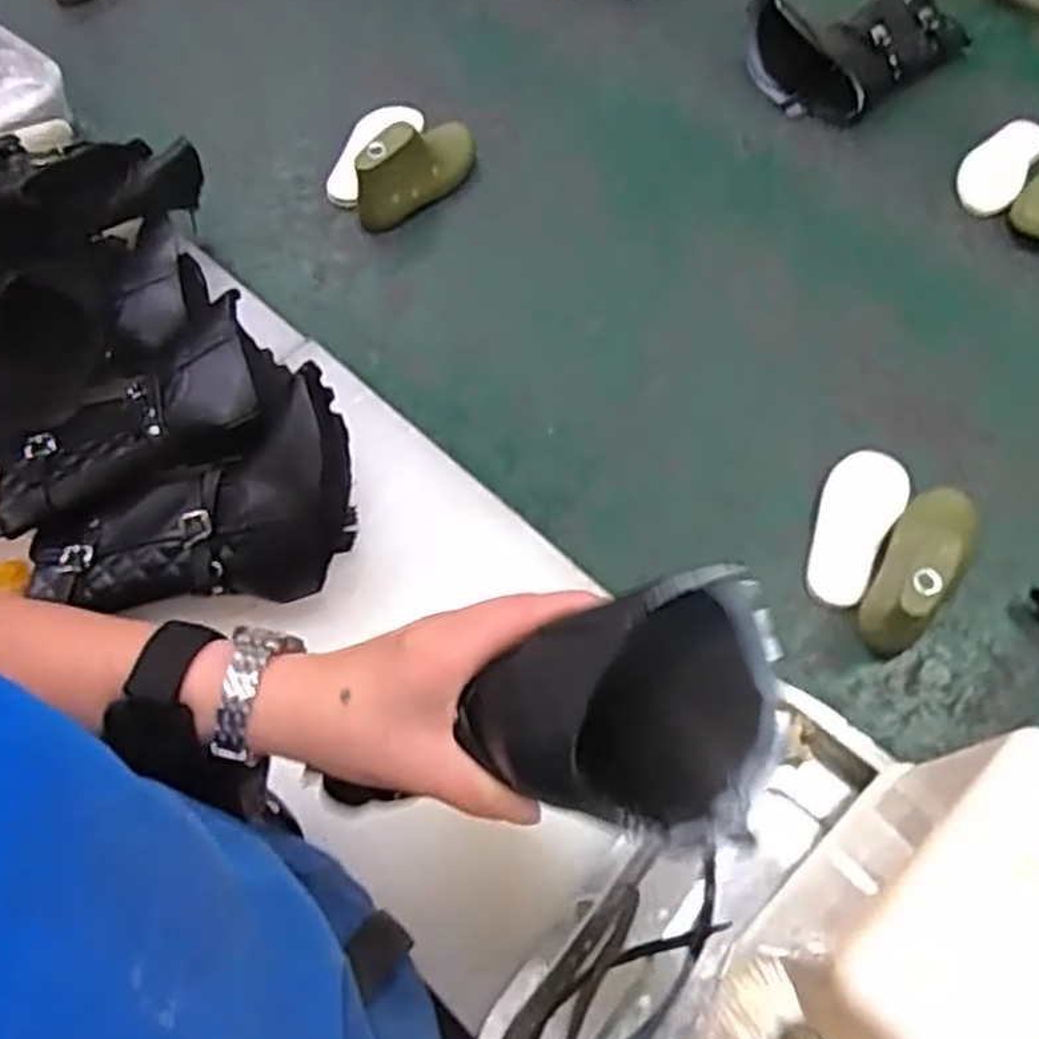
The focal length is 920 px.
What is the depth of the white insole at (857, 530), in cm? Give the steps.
Edge pixels: (884, 453), (813, 598)
Real span ≈ 12.0 cm
Apparent span = √((884 − 813)² + (598 − 453)²) = 161 px
Distance from the camera = focal length × real span ÷ apparent span = 920 × 12.0 ÷ 161 = 68.6 cm
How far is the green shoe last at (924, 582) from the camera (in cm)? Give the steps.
Edge pixels: (957, 489), (874, 656)
Real span ≈ 12.9 cm
Apparent span = √((957 − 874)² + (656 − 489)²) = 186 px
Distance from the camera = focal length × real span ÷ apparent span = 920 × 12.9 ÷ 186 = 63.8 cm
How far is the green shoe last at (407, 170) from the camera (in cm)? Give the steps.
Edge pixels: (356, 203), (471, 134)
Real span ≈ 11.6 cm
Apparent span = √((471 − 356)² + (203 − 134)²) = 134 px
Distance from the camera = focal length × real span ÷ apparent span = 920 × 11.6 ÷ 134 = 79.6 cm
